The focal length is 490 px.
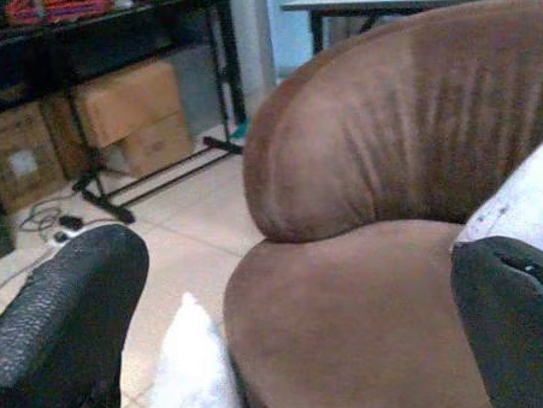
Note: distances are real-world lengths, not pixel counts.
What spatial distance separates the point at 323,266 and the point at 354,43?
415 millimetres

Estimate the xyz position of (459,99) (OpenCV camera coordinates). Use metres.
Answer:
(0.319, -0.177, 0.844)

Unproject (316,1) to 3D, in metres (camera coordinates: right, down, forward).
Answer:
(0.107, -0.481, 1.185)

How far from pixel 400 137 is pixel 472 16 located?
0.239 m

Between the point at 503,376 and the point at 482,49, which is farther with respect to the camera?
the point at 482,49

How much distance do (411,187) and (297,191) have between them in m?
0.216

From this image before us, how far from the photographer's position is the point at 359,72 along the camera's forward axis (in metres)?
0.876

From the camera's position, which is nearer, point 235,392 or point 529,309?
point 529,309

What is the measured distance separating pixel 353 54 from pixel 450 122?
0.684ft

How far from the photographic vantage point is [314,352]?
0.643 m

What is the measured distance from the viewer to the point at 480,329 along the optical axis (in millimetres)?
87

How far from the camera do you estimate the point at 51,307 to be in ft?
0.214

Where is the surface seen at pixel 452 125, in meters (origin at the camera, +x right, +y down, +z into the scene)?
(0.311, -0.134, 0.853)

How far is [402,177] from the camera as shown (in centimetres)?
90.0

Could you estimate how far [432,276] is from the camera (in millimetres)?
738

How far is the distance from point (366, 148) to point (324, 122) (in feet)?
0.303

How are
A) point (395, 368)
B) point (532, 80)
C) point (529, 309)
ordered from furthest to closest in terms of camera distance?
1. point (532, 80)
2. point (395, 368)
3. point (529, 309)

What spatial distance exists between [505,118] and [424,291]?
0.328 m

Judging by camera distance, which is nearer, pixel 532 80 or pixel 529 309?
pixel 529 309

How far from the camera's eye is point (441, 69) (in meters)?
0.858

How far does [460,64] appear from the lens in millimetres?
845

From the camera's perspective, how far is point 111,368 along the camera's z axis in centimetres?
8.1

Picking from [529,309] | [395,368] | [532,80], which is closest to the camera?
[529,309]
